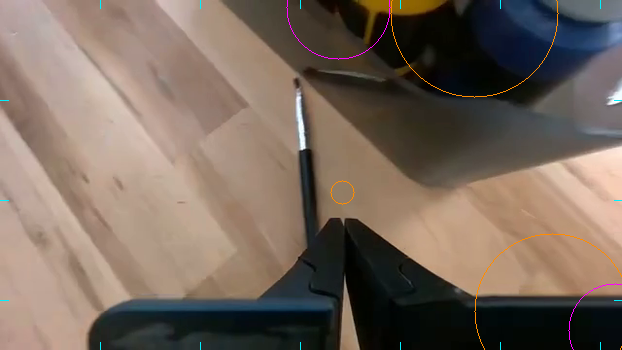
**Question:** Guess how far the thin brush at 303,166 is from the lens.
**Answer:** Close to 138 mm.

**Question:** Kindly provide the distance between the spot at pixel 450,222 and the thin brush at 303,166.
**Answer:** ~67 mm

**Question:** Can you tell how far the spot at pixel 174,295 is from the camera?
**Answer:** About 125 mm.

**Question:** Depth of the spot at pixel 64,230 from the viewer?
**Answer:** 131 mm.

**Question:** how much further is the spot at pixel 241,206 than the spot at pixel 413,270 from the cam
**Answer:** By about 67 mm.

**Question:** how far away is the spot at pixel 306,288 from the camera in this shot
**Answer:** It's roughly 60 mm from the lens.

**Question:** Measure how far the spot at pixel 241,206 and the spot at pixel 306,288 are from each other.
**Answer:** Best guess: 81 mm.

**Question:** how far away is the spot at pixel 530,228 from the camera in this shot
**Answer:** Looks like 133 mm.

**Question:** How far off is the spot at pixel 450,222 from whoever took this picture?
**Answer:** I'd estimate 134 mm.

